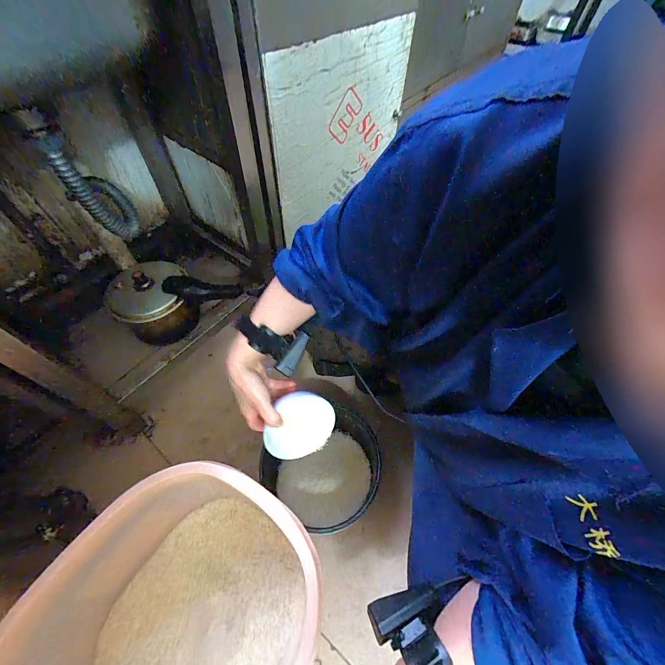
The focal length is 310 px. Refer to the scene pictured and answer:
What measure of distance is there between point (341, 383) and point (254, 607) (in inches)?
18.29

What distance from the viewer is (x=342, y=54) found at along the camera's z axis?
526mm

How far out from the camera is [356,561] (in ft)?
1.962

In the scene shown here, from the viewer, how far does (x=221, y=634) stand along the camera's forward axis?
480 millimetres

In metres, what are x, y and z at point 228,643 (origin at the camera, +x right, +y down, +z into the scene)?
(-0.158, 0.472, 0.474)

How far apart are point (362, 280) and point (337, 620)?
1.889 feet

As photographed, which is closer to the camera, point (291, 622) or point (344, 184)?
point (291, 622)

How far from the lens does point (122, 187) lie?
798 mm

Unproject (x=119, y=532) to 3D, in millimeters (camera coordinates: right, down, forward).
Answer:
(-349, 327, 511)

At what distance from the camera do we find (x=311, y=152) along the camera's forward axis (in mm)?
654

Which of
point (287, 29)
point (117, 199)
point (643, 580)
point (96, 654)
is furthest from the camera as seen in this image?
point (117, 199)

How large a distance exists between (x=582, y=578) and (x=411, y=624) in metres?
0.153

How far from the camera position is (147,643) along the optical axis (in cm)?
46.3

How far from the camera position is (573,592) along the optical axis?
238mm

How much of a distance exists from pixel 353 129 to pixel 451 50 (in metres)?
0.443

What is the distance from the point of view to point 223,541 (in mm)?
544

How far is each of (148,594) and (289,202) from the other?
0.778m

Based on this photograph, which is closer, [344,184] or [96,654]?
[96,654]

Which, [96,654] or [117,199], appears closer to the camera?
[96,654]

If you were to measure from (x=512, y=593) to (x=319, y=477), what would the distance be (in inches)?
16.39

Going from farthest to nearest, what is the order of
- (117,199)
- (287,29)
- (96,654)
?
(117,199), (96,654), (287,29)

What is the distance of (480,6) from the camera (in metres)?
0.821

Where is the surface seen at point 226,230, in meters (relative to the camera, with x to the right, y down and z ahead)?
(-0.295, -0.284, 0.872)
